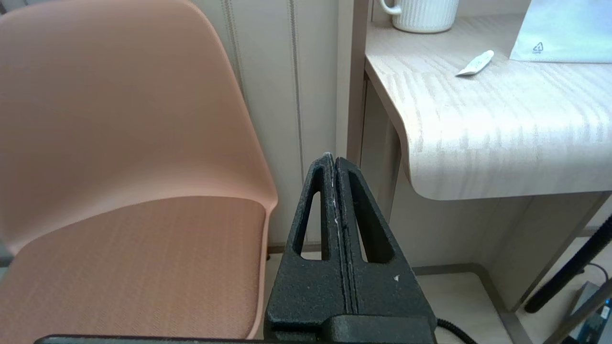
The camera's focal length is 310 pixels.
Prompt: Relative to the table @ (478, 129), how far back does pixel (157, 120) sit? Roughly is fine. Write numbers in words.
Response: three hundred ten millimetres

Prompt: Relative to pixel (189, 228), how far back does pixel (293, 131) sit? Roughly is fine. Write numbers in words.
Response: one hundred thirteen millimetres

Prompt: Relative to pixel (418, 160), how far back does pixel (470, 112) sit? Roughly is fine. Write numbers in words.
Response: thirty-six millimetres

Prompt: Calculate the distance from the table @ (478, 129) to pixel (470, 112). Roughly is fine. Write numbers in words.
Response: thirty-seven millimetres

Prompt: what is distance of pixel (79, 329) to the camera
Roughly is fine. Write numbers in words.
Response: four hundred thirty-four millimetres

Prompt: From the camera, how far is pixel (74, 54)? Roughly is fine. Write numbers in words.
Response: four hundred seventy-two millimetres

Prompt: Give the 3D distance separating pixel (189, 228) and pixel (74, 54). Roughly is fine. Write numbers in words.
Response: three hundred twenty-six millimetres

